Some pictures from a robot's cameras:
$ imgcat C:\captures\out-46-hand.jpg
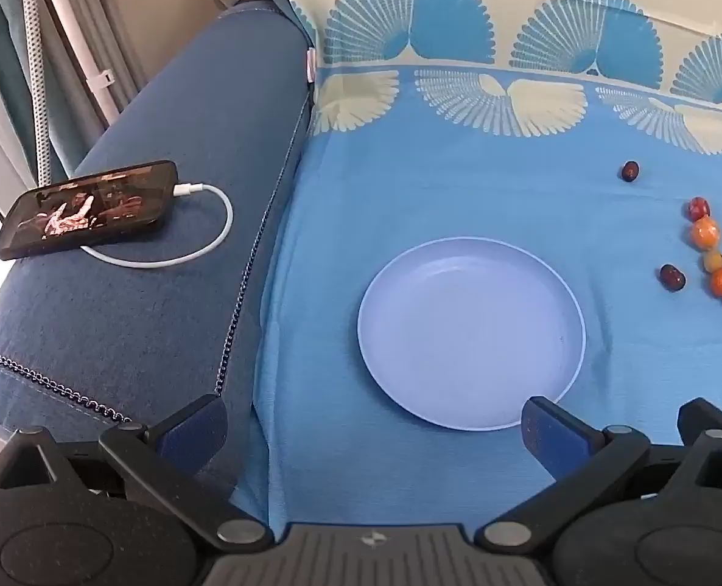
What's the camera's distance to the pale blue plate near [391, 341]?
Approximately 38.9 cm.
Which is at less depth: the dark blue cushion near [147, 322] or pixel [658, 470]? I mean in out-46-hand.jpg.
Closer: pixel [658, 470]
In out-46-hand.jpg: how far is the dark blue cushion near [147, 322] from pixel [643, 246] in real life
The distance is about 48.8 cm.
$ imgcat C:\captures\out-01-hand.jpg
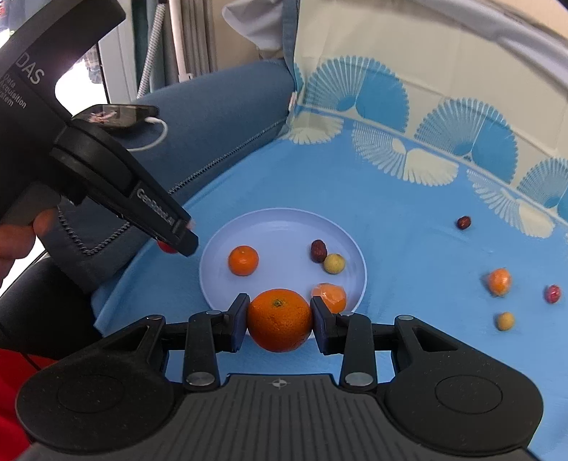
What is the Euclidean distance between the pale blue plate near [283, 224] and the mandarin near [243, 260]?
9.3 cm or so.
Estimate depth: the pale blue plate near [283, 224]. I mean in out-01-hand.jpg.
37.7 cm from the camera.
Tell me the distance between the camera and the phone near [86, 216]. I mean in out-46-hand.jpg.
The camera is 29.2 cm from the phone near [86, 216].
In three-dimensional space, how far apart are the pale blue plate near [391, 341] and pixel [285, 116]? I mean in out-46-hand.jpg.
The distance is about 32.3 cm.
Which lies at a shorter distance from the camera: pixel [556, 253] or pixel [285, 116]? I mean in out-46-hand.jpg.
Pixel [556, 253] is closest.
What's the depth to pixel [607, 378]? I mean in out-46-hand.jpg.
Pixel [607, 378] sits about 34.6 cm away.
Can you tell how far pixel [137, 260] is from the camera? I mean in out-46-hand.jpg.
Looks like 29.1 cm.
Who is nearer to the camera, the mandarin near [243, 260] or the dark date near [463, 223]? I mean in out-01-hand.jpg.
The mandarin.
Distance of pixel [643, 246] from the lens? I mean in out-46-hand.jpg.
Estimated at 43.2 cm.
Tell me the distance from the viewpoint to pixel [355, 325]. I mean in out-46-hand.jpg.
Somewhere near 40.8 cm.
